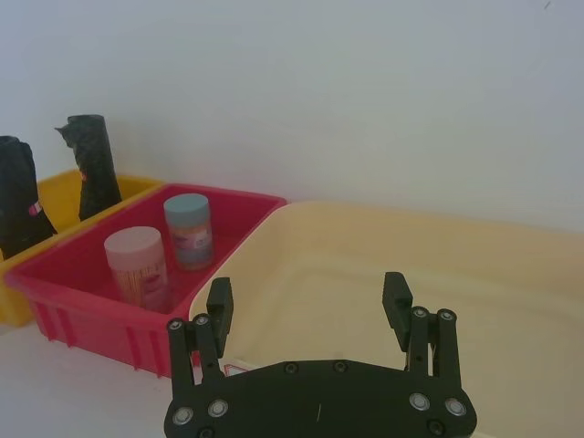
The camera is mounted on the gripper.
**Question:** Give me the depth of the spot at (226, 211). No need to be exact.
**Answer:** 47 cm

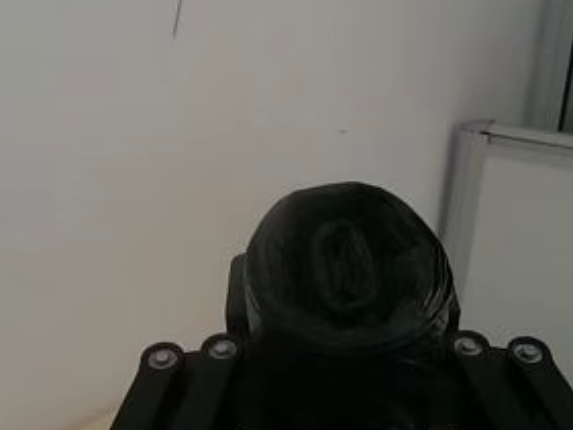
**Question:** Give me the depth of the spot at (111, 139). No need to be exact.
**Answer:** 45 cm

